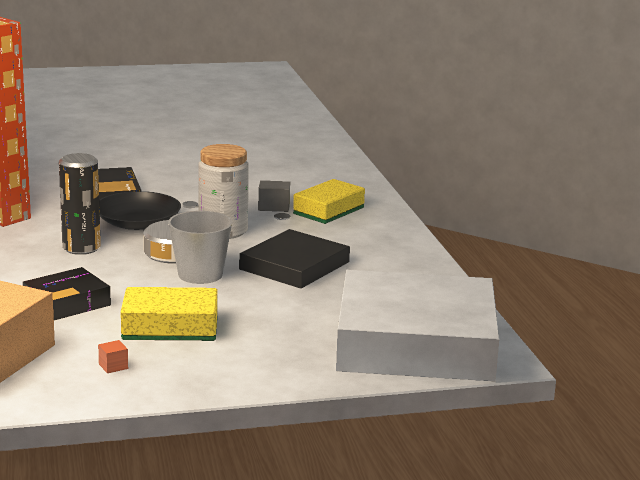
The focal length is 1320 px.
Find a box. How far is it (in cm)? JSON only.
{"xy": [73, 291], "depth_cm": 165.3}
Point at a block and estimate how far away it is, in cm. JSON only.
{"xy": [274, 196], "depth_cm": 200.9}
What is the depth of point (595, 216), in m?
3.928
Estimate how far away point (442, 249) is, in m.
1.897
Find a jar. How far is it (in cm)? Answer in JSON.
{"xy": [225, 184], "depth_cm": 186.9}
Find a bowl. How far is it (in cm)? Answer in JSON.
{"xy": [137, 209], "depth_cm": 199.1}
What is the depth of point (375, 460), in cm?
289.2
